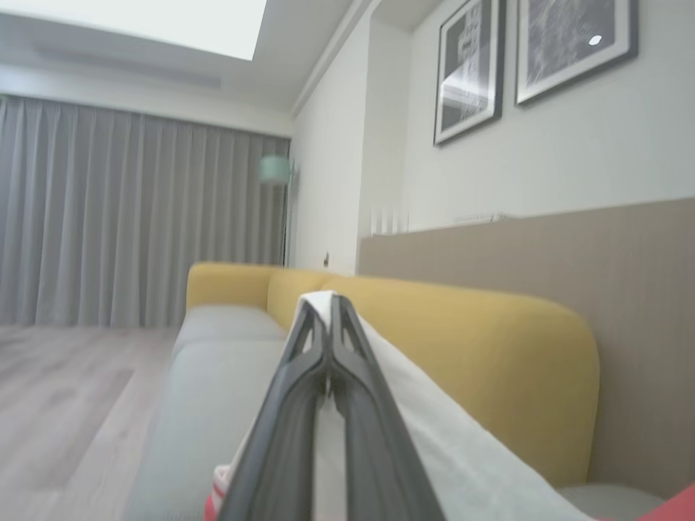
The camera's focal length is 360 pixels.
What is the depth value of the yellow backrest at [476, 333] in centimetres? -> Roughly 72.3 centimetres.
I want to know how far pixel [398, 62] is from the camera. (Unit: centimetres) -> Roughly 215.9 centimetres from the viewpoint.
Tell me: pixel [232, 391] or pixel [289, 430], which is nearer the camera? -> pixel [289, 430]
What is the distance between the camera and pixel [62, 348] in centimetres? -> I'd estimate 235.9 centimetres.
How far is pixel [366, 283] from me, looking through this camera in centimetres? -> Approximately 132.7 centimetres.
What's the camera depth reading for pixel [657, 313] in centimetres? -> Pixel [657, 313] sits about 69.4 centimetres away.
